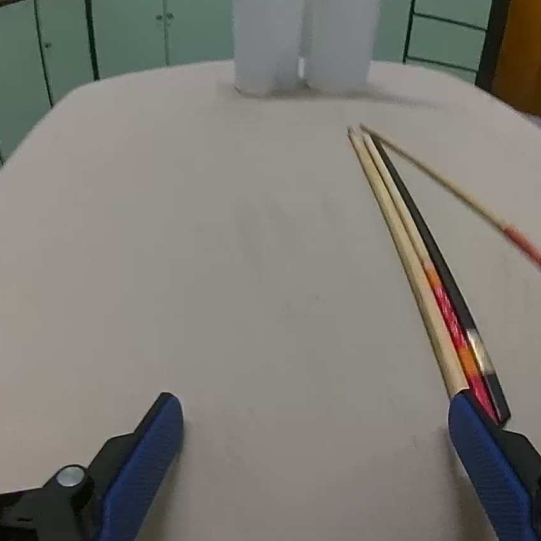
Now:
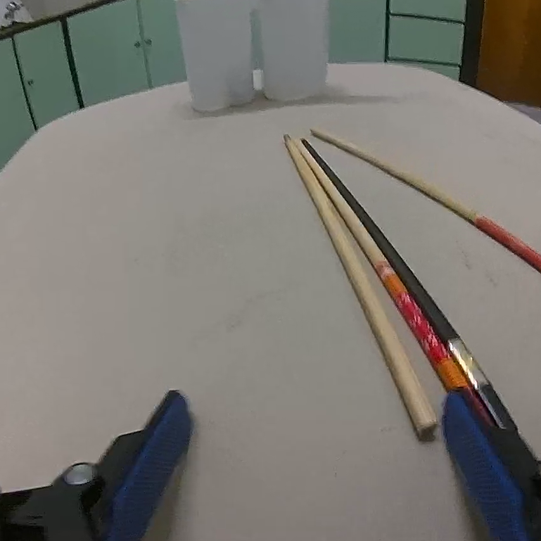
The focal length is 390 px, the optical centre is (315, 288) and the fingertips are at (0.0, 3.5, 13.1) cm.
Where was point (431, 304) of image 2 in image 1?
[462, 305]
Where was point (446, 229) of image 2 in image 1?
[477, 234]
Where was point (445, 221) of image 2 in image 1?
[477, 226]
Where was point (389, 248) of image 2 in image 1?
[436, 250]
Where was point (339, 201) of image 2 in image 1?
[398, 201]
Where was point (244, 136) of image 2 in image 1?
[293, 123]
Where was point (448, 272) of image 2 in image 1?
[474, 273]
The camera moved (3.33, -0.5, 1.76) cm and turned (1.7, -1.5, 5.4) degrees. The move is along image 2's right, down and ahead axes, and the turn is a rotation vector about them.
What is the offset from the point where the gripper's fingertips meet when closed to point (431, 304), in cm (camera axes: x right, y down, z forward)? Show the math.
In image 1: (462, 305)
Lens distortion: too large to triangulate
Depth ≈ 15.0 cm
Right of the camera = (x − centre x) × depth ÷ focal length = (431 − 315) × 15.0 ÷ 390 = 4.5 cm
Down from the camera = (y − centre y) × depth ÷ focal length = (304 − 288) × 15.0 ÷ 390 = 0.6 cm
From the fingertips = (right, down, depth) − fingertips = (4.5, 0.6, 15.0) − (0.0, 3.5, 13.1) = (4.5, -2.9, 1.9) cm
Would the fingertips close on that exact spot? no
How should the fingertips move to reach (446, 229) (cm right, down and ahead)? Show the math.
In image 1: (477, 234)
Lens distortion: too large to triangulate
Depth ≈ 19.5 cm
Right of the camera ≈ 6.9 cm
Down from the camera ≈ -3.1 cm
From the fingertips = (right, down, depth) − fingertips = (6.9, -3.1, 19.5) − (0.0, 3.5, 13.1) = (6.9, -6.6, 6.4) cm
Would the fingertips close on that exact spot? no
